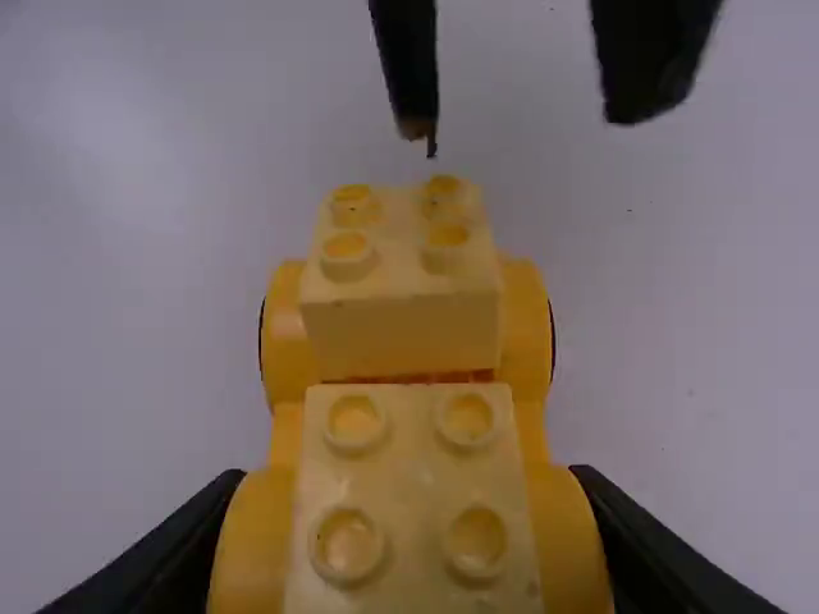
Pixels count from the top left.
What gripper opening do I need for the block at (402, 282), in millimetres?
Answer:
31 millimetres
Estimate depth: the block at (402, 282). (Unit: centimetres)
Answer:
7.7 centimetres
